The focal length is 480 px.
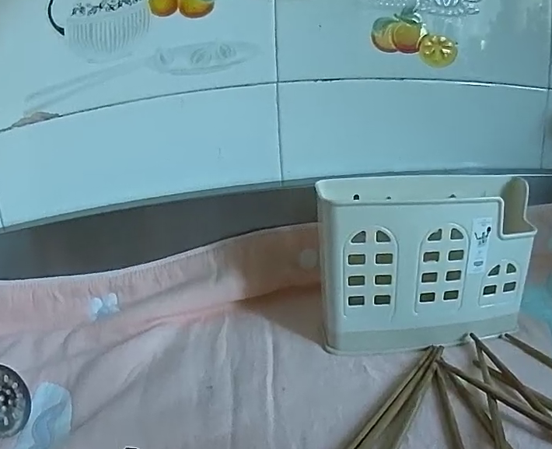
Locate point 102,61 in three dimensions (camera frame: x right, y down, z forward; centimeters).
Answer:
(-18.0, -17.2, 45.0)

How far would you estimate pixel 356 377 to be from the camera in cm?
37.6

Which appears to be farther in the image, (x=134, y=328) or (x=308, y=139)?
(x=308, y=139)

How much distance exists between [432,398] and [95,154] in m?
0.406

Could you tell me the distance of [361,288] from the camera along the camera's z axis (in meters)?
0.386

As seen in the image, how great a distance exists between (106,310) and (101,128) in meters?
0.190

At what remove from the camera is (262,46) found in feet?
1.534

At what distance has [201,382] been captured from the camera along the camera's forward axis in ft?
1.260

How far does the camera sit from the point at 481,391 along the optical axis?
0.342 metres

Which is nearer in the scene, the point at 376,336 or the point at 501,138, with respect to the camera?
the point at 376,336

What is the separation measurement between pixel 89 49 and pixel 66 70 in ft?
0.103

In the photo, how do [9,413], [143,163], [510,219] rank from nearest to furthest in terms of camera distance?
1. [9,413]
2. [510,219]
3. [143,163]

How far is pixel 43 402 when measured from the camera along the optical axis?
1.208 feet

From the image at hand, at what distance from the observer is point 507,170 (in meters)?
0.543

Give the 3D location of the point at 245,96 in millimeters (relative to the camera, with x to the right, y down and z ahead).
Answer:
(-34, -132, 484)

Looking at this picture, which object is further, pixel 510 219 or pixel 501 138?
pixel 501 138

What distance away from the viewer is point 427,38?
18.83 inches

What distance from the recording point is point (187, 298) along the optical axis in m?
0.479

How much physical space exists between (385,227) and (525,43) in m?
0.327

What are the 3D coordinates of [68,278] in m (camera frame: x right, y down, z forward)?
(-0.230, 0.049, 0.491)

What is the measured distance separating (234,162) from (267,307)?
157 mm

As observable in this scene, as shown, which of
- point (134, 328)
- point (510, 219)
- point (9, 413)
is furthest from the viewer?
point (134, 328)

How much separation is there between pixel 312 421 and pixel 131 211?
28.7 centimetres
